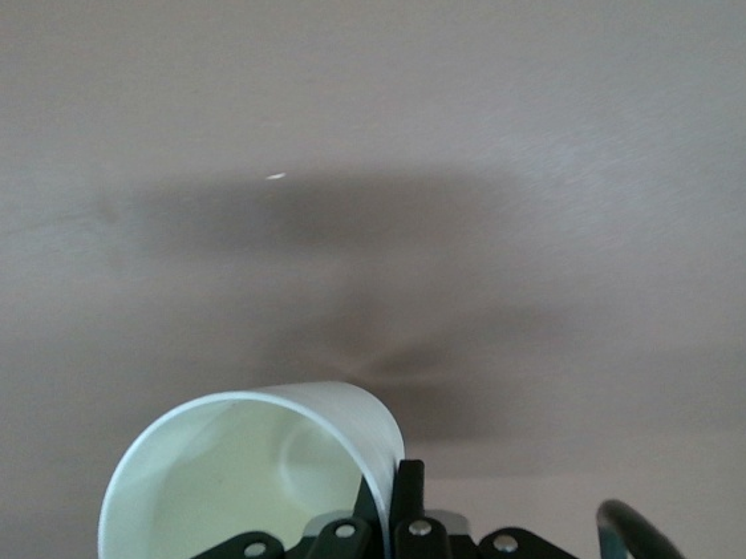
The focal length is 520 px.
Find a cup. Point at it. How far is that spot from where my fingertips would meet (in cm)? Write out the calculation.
Where the fingertips would meet: at (394, 486), depth ≈ 16.4 cm
Cup: at (267, 460), depth ≈ 19.6 cm
Ahead = object depth − fingertip depth = 19.6 − 16.4 = 3.2 cm
Right of the fingertips ≈ -5.1 cm
Down from the fingertips ≈ 0.2 cm
Straight-line distance = √(ahead² + right² + down²) = √(3.2² + (-5.1)² + 0.2²) = 6.0 cm
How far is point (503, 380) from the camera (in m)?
0.219
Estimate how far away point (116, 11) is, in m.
0.200
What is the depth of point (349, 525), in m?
0.119
